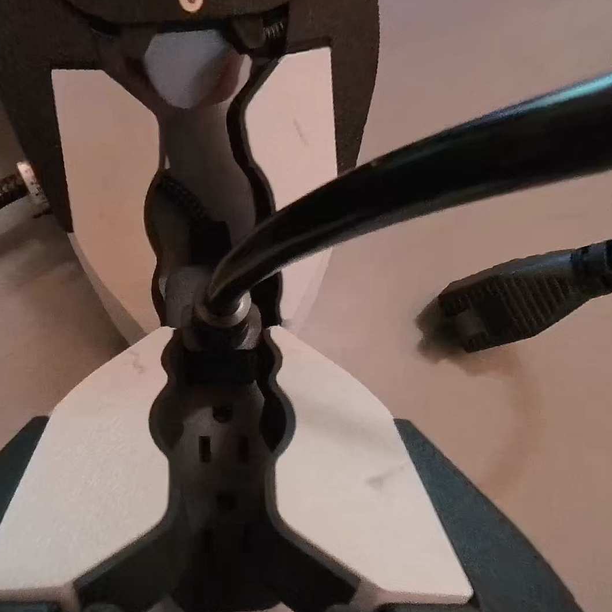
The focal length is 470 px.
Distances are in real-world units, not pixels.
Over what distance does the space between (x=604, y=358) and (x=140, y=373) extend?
20.8cm

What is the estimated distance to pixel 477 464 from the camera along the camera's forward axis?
7.69 inches

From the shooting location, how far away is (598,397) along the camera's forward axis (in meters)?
0.220

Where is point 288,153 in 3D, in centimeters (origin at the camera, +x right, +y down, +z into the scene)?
(-0.7, -4.3, 14.2)

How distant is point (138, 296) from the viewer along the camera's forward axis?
14.1 centimetres

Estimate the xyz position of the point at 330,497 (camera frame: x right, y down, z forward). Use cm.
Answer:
(0.4, 3.2, 7.6)

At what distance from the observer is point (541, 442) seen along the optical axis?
20.6 centimetres

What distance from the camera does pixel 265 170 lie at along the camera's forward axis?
142 millimetres

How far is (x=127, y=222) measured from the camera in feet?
0.436

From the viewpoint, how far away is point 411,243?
229mm

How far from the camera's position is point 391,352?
0.674 ft

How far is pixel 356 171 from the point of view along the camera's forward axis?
0.065 metres

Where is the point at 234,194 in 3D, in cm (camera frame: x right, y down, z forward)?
(-3.5, -5.0, 21.7)
